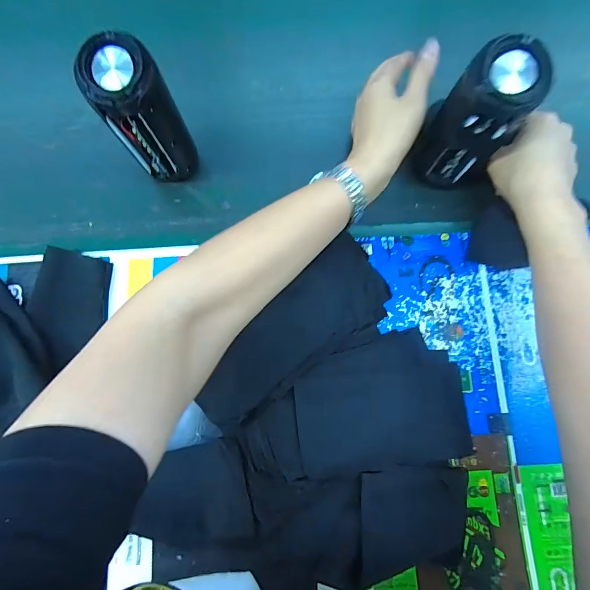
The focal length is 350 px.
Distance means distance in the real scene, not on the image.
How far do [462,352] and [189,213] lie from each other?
334 mm

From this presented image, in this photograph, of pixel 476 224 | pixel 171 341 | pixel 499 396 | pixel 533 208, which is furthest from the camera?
pixel 476 224

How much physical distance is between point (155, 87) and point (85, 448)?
0.922ft

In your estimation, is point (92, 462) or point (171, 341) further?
point (171, 341)

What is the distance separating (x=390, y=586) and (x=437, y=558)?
0.164 feet

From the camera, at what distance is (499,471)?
1.078 feet

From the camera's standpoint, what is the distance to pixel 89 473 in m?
0.15

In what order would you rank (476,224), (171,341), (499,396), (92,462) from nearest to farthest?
1. (92,462)
2. (171,341)
3. (499,396)
4. (476,224)

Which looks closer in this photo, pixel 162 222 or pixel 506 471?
pixel 506 471

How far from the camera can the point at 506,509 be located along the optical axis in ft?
1.05

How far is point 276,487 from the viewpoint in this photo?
0.31 m

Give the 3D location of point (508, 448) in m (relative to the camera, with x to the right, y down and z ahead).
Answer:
(0.210, 0.151, 0.333)

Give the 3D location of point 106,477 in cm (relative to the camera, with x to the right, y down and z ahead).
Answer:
(-8.5, 8.2, 15.0)

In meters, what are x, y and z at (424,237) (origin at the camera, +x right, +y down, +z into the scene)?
(0.143, -0.063, 0.386)

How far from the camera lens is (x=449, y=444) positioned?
31.0 cm

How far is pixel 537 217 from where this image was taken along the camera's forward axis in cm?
30.0

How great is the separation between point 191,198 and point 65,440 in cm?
31.0

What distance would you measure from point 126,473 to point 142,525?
212 millimetres

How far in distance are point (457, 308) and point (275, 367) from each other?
20.3 cm

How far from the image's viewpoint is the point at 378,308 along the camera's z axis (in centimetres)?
36.0

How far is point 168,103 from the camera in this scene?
1.052 feet

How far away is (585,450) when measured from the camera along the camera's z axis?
9.28 inches

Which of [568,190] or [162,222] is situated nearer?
[568,190]
